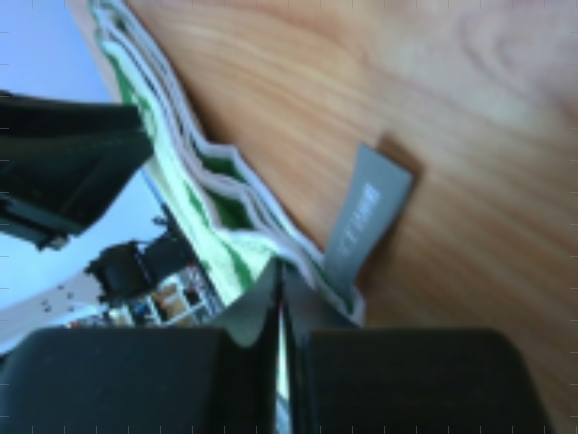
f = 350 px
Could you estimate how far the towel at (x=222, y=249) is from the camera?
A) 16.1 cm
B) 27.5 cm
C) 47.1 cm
A)
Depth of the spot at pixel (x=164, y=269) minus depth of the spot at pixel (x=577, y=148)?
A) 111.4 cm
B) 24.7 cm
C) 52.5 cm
C)
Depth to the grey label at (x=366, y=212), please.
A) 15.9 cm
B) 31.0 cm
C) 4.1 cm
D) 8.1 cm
D)
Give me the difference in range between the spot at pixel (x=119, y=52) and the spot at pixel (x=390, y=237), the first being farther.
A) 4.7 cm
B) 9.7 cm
B)
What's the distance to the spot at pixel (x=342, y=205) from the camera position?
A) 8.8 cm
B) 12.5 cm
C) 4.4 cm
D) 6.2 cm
A)
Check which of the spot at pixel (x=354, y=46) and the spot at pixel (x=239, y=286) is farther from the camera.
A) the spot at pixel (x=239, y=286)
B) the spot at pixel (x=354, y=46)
A)
